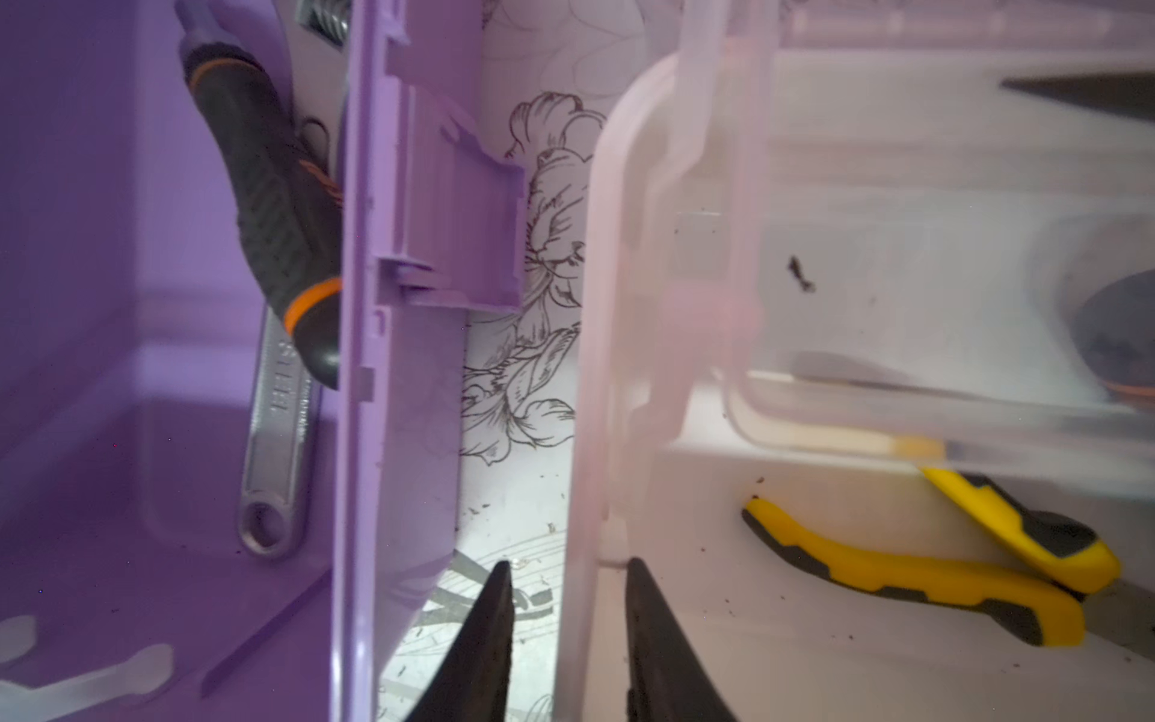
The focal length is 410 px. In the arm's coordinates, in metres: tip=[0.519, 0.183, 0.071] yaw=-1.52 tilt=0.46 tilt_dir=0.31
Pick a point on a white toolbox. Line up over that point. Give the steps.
White toolbox: at (717, 624)
Going straight down, the gripper lands at: (571, 585)
Gap right in the image ~ 0.047 m
Gap up in the image ~ -0.042 m
Image right, in the arm's axes = (cos(yaw), sin(yaw)) = (cos(-1.52), sin(-1.52)) = (0.051, -0.999)
Image up, in the arm's axes = (-sin(yaw), cos(yaw)) = (0.999, 0.051)
Move = gap right * image right + gap up * image up = 0.047 * (0.051, -0.999) + (-0.042) * (0.999, 0.051) = (-0.040, -0.049) m
New position = tip + move = (0.519, 0.183) + (-0.040, -0.049) = (0.479, 0.134) m
Length of the move = sqrt((-0.040)**2 + (-0.049)**2) = 0.063 m
Lined up to begin with (within 0.02 m)? 0.063 >= 0.02, so no
